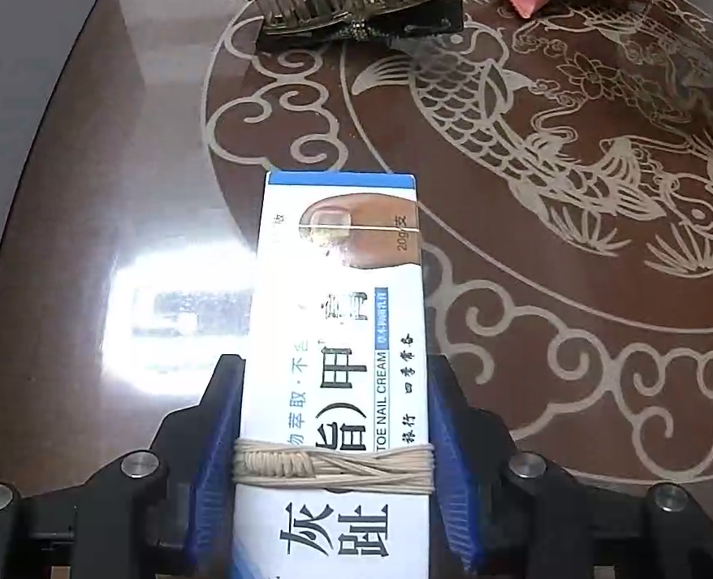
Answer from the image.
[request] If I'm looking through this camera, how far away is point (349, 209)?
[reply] roughly 12.3 cm
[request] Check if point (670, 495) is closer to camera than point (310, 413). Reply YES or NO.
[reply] YES
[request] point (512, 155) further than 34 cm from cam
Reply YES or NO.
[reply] NO
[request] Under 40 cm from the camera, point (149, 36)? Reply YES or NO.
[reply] YES
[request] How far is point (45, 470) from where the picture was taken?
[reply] roughly 11.2 cm
